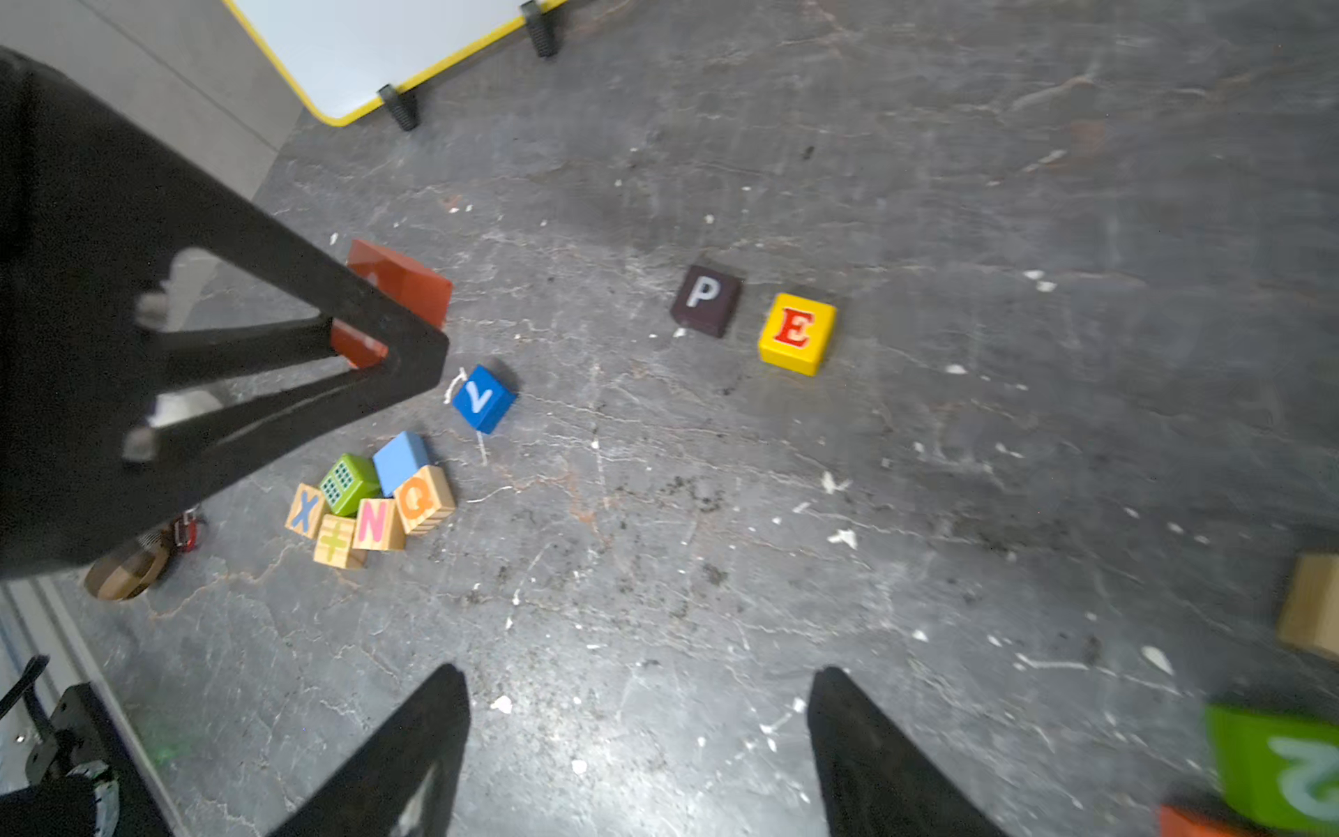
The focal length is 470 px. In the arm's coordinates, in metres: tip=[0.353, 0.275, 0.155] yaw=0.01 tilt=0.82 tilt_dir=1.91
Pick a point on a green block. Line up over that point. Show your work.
Green block: pixel (351, 483)
Going straight down, the gripper lands at: (744, 624)
Error right in the picture ≈ -0.246 m
Error up in the picture ≈ 0.071 m
Picture right, in the arm's axes = (cos(yaw), sin(yaw)) = (cos(0.01), sin(0.01)) = (1.000, 0.010)
Picture up, in the arm's axes = (-sin(yaw), cos(yaw)) = (-0.010, 1.000)
Move = error right × picture right + error up × picture up = -0.246 × (1.000, 0.010) + 0.071 × (-0.010, 1.000) = (-0.247, 0.069) m
New position = tip + move = (0.353, 0.275) + (-0.247, 0.069) = (0.106, 0.344) m
Distance to move = √((-0.247)² + 0.069²) = 0.256 m
Lined up already (within 0.02 m)? 0.256 ≥ 0.02, so no
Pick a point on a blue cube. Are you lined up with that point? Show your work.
Blue cube: pixel (402, 457)
Going straight down, the gripper lands at: (744, 624)
Error right in the picture ≈ -0.211 m
Error up in the picture ≈ 0.086 m
Picture right, in the arm's axes = (cos(yaw), sin(yaw)) = (cos(0.01), sin(0.01)) = (1.000, 0.010)
Picture up, in the arm's axes = (-sin(yaw), cos(yaw)) = (-0.010, 1.000)
Move = error right × picture right + error up × picture up = -0.211 × (1.000, 0.010) + 0.086 × (-0.010, 1.000) = (-0.212, 0.084) m
New position = tip + move = (0.353, 0.275) + (-0.212, 0.084) = (0.141, 0.359) m
Distance to move = √((-0.212)² + 0.084²) = 0.228 m
Lined up (within 0.02 m)? 0.228 ≥ 0.02, so no
